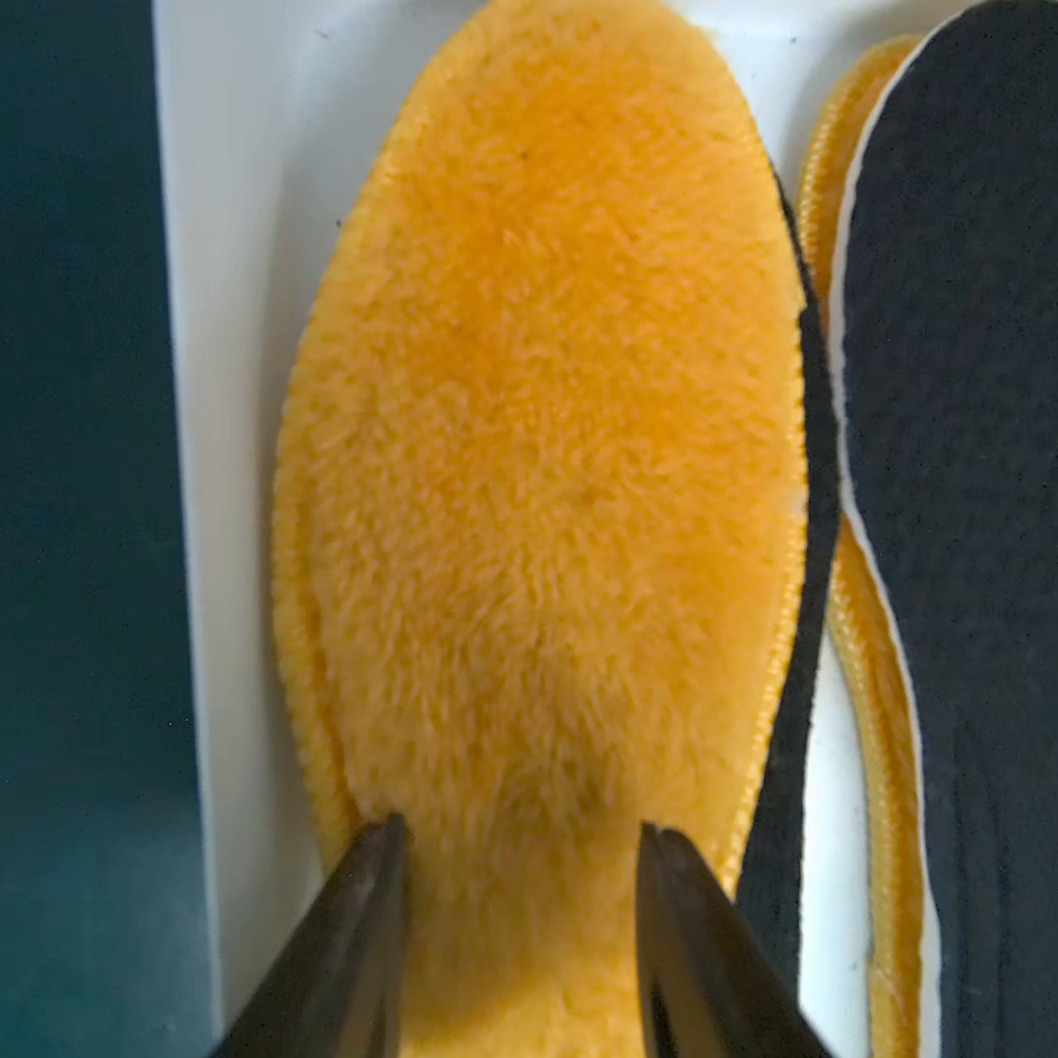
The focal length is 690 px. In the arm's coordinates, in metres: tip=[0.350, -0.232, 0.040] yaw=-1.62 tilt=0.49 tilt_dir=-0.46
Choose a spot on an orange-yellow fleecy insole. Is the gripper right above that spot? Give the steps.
Orange-yellow fleecy insole: pixel (542, 479)
Where the gripper would land: (532, 872)
Offset right in the picture ≈ 0.002 m
Offset up in the picture ≈ 0.050 m
Picture right, in the arm's axes = (cos(yaw), sin(yaw)) = (cos(-1.62), sin(-1.62)) = (-0.049, -0.999)
Picture up, in the arm's axes = (-sin(yaw), cos(yaw)) = (0.999, -0.049)
Move = offset right × picture right + offset up × picture up = 0.002 × (-0.049, -0.999) + 0.050 × (0.999, -0.049) = (0.050, -0.004) m
New position = tip + move = (0.350, -0.232) + (0.050, -0.004) = (0.400, -0.236) m
Distance to move = √(0.050² + (-0.004)²) = 0.050 m
Lined up (within 0.02 m)? 0.050 ≥ 0.02, so no
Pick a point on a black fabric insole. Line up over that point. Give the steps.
Black fabric insole: pixel (1026, 355)
Where the gripper would land: (532, 872)
Offset right in the picture ≈ 0.091 m
Offset up in the picture ≈ 0.070 m
Picture right, in the arm's axes = (cos(yaw), sin(yaw)) = (cos(-1.62), sin(-1.62)) = (-0.049, -0.999)
Picture up, in the arm's axes = (-sin(yaw), cos(yaw)) = (0.999, -0.049)
Move = offset right × picture right + offset up × picture up = 0.091 × (-0.049, -0.999) + 0.070 × (0.999, -0.049) = (0.065, -0.094) m
New position = tip + move = (0.350, -0.232) + (0.065, -0.094) = (0.415, -0.326) m
Distance to move = √(0.065² + (-0.094)²) = 0.114 m
Lined up before moving (within 0.02 m)? 0.114 ≥ 0.02, so no
